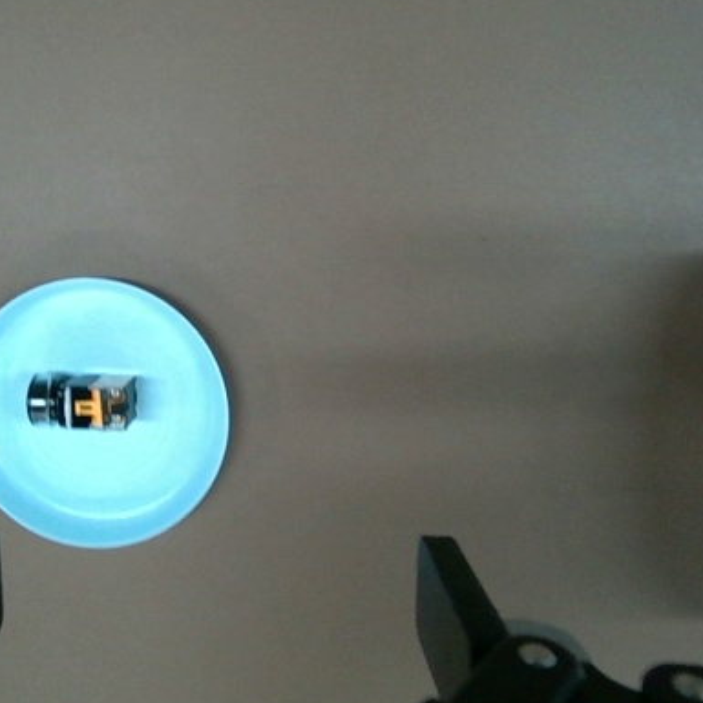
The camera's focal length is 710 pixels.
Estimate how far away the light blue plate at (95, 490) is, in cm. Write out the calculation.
Real size: about 18.5 cm
Edges: (93, 278), (93, 546)
Apparent size = 546 - 278 = 268 px
Distance from the camera = focal length * real size / apparent size = 710 * 18.5 / 268 = 49.0 cm
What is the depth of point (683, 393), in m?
0.472
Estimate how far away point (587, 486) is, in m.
0.483
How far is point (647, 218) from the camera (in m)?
0.459
